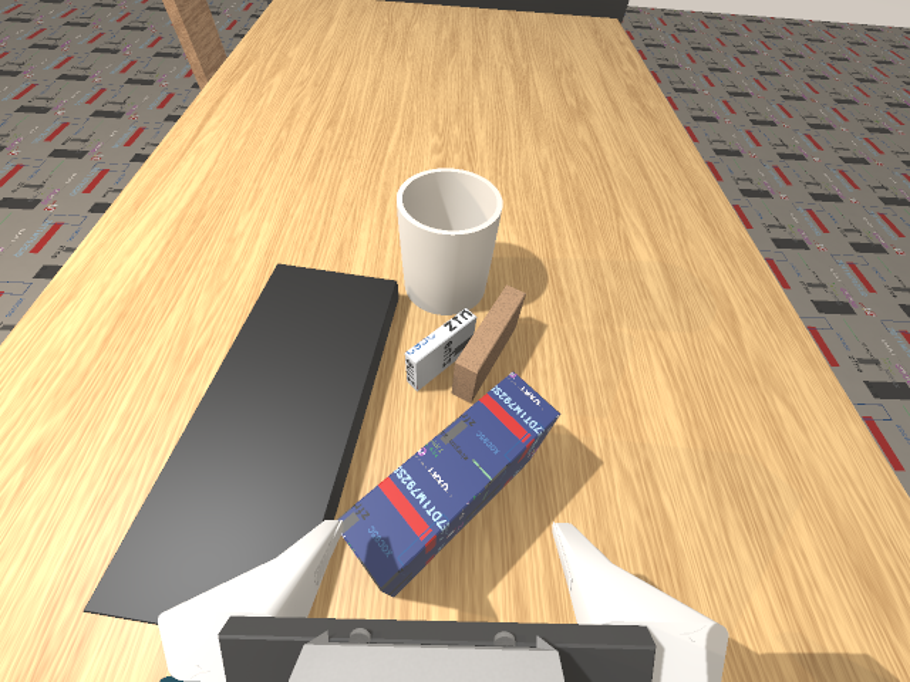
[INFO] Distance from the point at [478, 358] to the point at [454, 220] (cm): 14
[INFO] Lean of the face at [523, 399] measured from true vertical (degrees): 90
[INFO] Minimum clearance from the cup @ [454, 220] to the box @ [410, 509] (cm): 10
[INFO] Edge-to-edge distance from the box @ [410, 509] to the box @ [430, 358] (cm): 6
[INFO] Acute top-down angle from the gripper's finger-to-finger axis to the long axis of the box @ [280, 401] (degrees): 83
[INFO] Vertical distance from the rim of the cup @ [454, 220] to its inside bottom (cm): 9
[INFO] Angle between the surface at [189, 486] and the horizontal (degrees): 0
